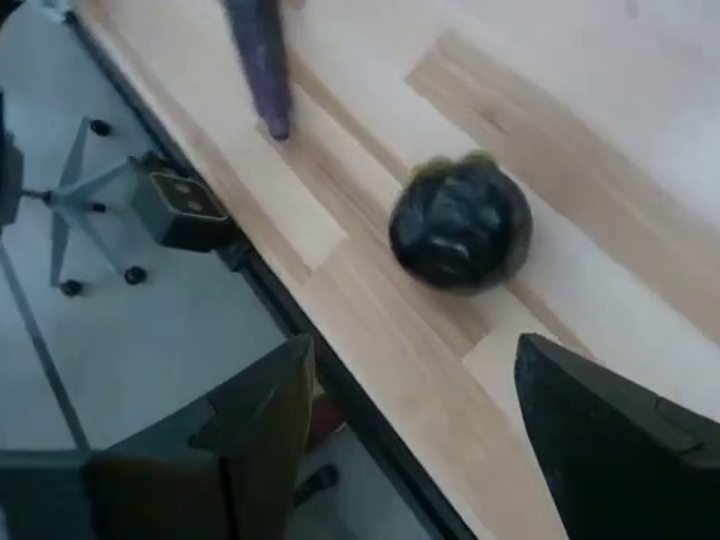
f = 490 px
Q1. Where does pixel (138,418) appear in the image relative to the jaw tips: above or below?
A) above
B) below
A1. B) below

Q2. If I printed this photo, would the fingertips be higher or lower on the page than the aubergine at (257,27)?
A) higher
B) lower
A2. B) lower

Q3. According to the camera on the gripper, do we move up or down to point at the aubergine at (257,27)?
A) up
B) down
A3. A) up

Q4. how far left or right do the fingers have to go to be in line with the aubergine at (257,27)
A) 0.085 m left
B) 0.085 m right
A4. A) 0.085 m left

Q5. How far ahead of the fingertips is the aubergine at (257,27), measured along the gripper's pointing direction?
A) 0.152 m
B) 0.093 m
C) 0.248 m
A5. C) 0.248 m

